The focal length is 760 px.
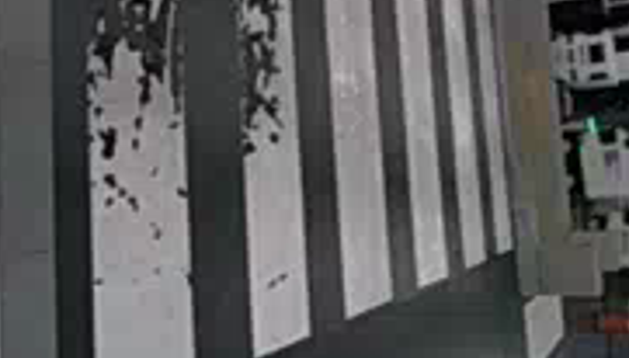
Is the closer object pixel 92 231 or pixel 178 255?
pixel 92 231

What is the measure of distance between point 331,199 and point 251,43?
0.78 meters

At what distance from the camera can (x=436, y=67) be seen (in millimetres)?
4476

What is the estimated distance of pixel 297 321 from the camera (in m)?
2.62

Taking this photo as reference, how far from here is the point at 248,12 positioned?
2421 mm

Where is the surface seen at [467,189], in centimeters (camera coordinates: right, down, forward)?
(91.5, 5.0, 493.0)

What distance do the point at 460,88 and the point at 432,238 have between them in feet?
4.05

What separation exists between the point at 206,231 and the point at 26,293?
0.70m

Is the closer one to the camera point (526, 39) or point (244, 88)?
point (244, 88)

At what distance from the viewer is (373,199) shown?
133.24 inches

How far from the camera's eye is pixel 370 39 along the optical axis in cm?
347.0

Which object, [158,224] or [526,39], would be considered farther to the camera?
[526,39]

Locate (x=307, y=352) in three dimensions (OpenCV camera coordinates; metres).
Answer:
(-0.038, 0.585, 2.678)

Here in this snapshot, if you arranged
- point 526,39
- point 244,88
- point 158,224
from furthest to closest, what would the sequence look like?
1. point 526,39
2. point 244,88
3. point 158,224

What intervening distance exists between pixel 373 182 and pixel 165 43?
1583mm

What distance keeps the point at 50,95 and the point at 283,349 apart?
1277 millimetres

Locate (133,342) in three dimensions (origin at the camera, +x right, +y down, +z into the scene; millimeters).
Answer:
(-432, 387, 1795)

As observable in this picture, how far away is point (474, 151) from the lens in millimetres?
5149

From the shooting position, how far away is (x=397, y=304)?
3.58 metres

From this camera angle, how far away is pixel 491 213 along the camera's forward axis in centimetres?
549.7

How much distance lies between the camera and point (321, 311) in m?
2.80

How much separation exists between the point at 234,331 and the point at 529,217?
454.8 cm

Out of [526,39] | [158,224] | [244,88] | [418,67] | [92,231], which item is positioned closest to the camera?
[92,231]
